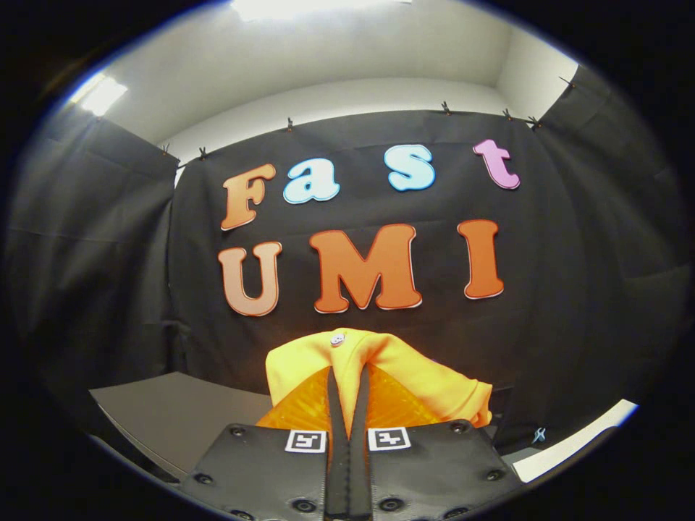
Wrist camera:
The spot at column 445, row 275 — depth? roughly 753 mm
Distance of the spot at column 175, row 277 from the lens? roughly 882 mm
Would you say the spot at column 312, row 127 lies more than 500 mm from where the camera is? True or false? true
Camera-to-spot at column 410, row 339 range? roughly 735 mm
